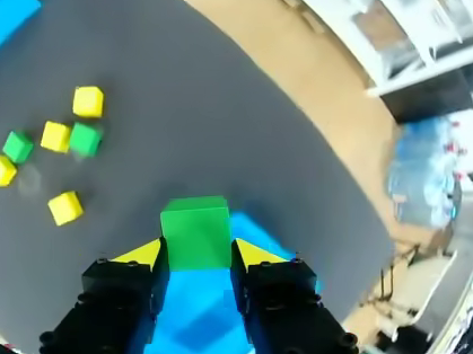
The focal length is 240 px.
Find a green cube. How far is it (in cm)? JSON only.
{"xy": [194, 222], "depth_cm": 13.5}
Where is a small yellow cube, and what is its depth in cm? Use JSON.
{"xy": [57, 134], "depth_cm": 24.8}
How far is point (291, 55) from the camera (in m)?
1.18
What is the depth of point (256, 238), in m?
0.24
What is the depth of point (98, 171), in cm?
28.3
